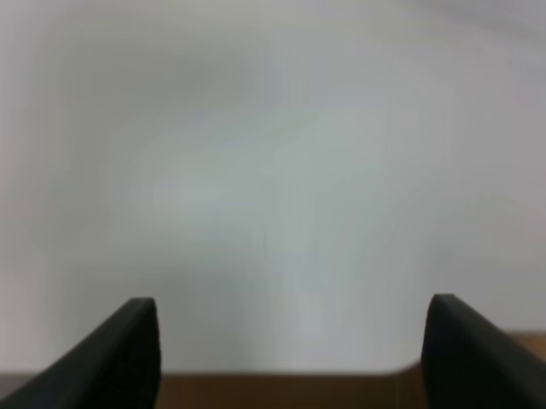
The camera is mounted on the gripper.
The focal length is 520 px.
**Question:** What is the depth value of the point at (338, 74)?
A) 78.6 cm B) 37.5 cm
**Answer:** B

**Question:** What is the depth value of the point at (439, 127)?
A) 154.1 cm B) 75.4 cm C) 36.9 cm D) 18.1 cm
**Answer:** C

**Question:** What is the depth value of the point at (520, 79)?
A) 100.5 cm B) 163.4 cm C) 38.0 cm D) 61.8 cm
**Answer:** C

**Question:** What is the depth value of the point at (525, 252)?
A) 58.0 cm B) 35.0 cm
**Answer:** B

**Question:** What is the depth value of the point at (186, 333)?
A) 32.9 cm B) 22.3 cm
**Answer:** A

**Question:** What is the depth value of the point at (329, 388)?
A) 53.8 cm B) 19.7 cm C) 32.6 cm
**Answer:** C

